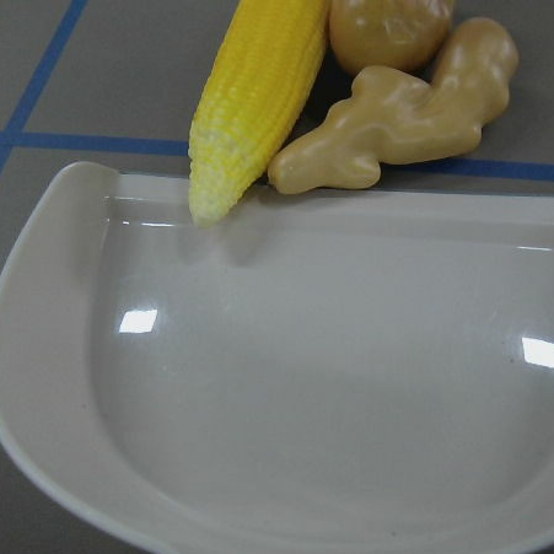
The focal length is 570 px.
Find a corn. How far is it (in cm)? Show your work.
Position in the image: (272, 52)
Edges: (204, 89), (292, 124)
Size in the image = sqrt((292 - 204)^2 + (124 - 89)^2) = 95 px
Real size ≈ 4.1 cm
Distance from the camera = focal length * real size / size in the image = 570 * 4.1 / 95 = 24.6 cm
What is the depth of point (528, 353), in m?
0.219
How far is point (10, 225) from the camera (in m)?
0.271
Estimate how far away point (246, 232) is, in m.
0.256
